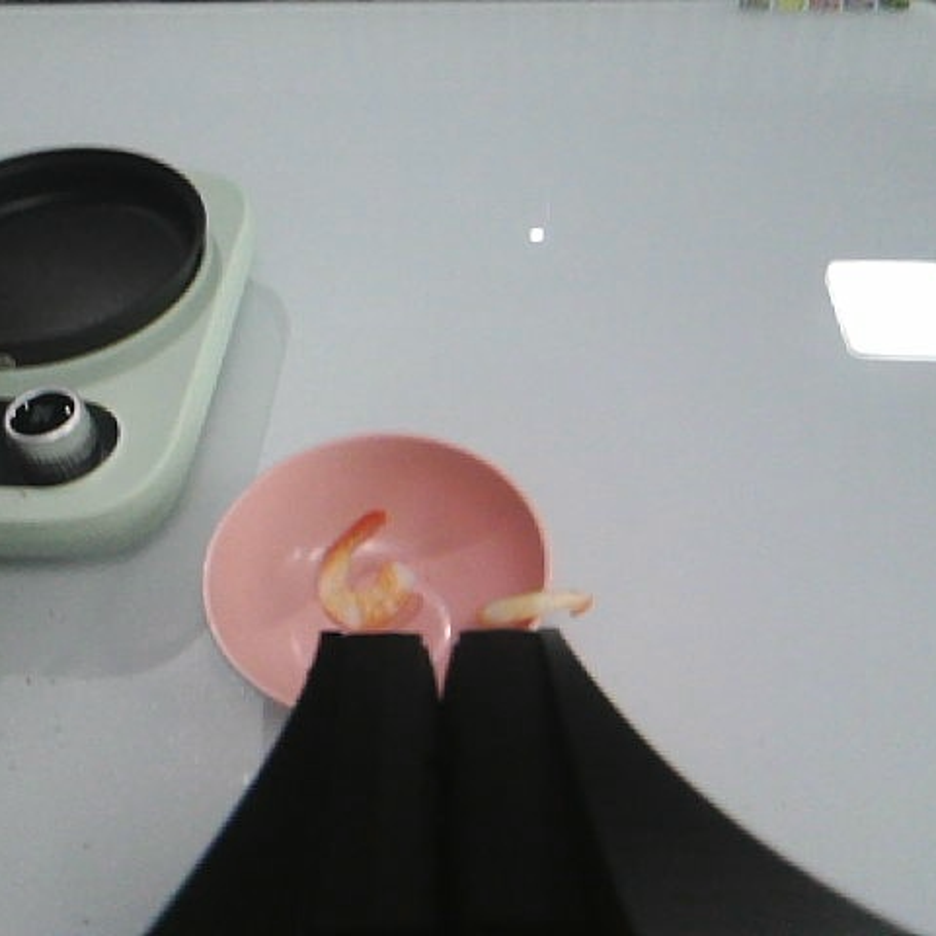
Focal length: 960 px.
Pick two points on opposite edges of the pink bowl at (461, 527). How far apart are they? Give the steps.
True size ~ 13.4 cm
Edge pixels: (204, 591), (542, 533)
Size in the image = sqrt((542 - 204)**2 + (591 - 533)**2) = 343 px
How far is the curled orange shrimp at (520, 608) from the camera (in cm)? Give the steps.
True size ~ 4.4 cm
Edge pixels: (477, 615), (591, 598)
Size in the image = sqrt((591 - 477)**2 + (615 - 598)**2) = 115 px
Distance from the camera = focal length * true size / size in the image = 960 * 4.4 / 115 = 36.7 cm
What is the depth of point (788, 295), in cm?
54.9
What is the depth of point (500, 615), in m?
0.35
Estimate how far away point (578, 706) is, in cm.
9.5
